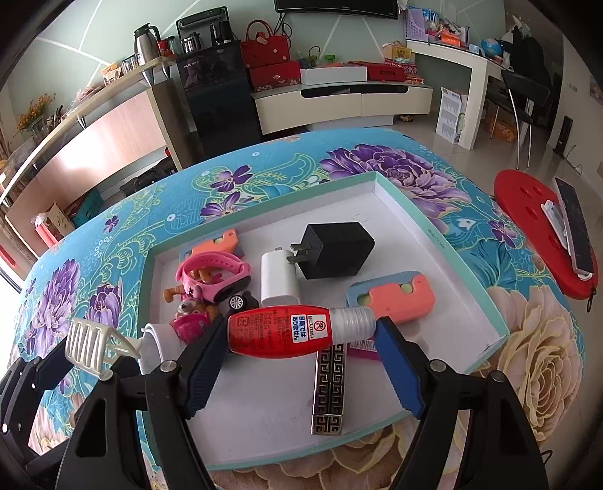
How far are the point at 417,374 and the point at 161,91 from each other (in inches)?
47.30

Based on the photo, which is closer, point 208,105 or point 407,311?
point 407,311

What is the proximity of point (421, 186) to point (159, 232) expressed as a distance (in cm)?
37.1

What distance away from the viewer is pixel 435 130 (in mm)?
1369

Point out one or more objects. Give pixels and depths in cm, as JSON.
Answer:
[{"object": "patterned bar", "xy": [330, 388], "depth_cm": 13.4}, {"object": "red bottle", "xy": [286, 330], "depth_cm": 10.7}]

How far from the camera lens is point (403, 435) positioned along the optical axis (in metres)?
0.12

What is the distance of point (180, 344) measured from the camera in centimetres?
15.2

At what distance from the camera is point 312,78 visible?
1.04 meters

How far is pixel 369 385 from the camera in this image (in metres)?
0.15

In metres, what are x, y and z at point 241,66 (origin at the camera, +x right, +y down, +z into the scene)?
(-0.288, -0.936, 0.801)

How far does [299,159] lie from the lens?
336mm

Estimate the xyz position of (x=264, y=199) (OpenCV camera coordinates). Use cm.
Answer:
(-4.8, -7.9, 29.3)

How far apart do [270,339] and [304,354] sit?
0.061 feet

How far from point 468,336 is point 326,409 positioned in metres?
0.14

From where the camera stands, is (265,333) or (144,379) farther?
(265,333)

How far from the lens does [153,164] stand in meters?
1.29

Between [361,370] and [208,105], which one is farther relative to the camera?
[208,105]

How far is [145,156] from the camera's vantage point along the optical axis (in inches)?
47.71
